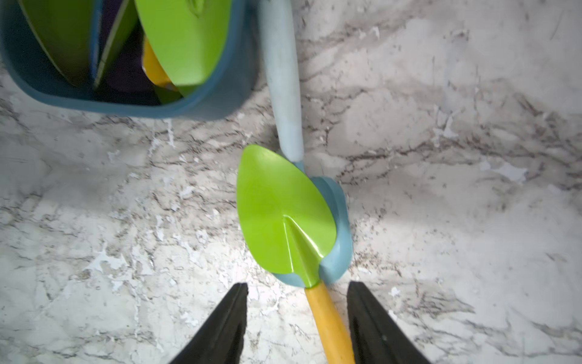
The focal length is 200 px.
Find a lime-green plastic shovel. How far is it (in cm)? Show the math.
Location: (288, 224)
Edge pixels: (267, 270), (335, 237)
Span in pixels = √((335 − 267)² + (270 − 237)²) = 76 px
Actual span ≈ 6.1 cm
Depth = focal length × actual span / span in pixels = 200 × 6.1 / 76 = 16.1 cm
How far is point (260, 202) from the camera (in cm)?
15.7
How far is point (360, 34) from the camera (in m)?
0.161
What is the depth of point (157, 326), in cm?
19.9
